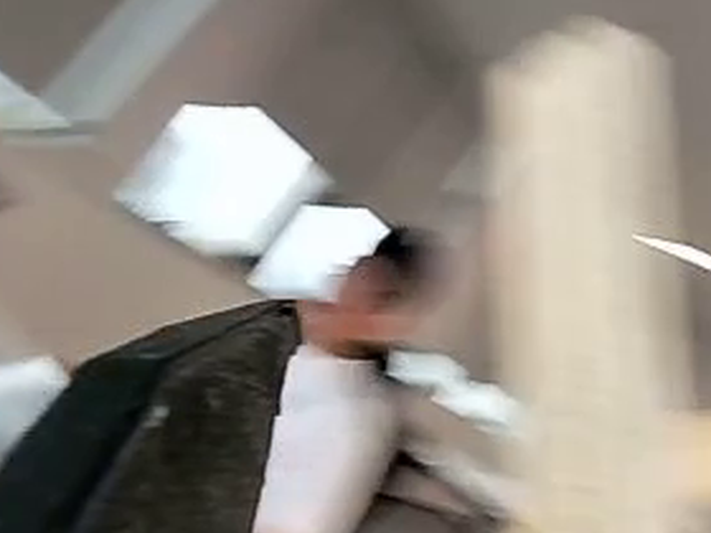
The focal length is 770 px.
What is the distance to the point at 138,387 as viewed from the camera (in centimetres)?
7.4

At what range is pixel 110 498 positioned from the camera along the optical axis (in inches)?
2.52

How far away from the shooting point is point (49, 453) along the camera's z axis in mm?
68

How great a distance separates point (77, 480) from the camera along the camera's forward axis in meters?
0.064

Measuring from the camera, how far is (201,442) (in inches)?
3.06

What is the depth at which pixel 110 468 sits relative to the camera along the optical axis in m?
0.066

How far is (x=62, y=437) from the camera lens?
69 millimetres

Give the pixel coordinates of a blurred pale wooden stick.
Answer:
[585,450]
